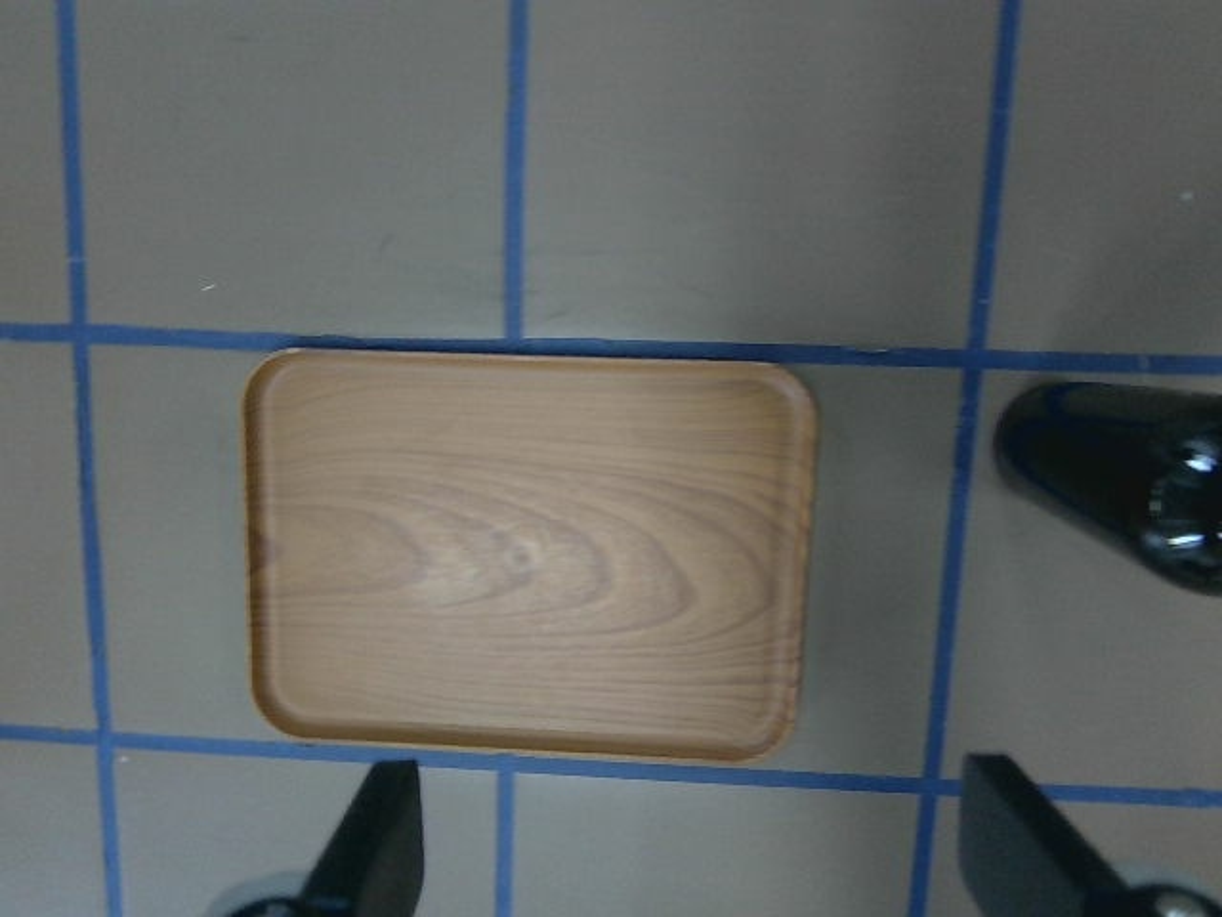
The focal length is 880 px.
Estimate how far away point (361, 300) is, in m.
0.47
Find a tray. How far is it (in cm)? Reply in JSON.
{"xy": [510, 553], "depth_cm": 48.9}
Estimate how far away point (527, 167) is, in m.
0.46
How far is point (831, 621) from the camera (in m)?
0.49
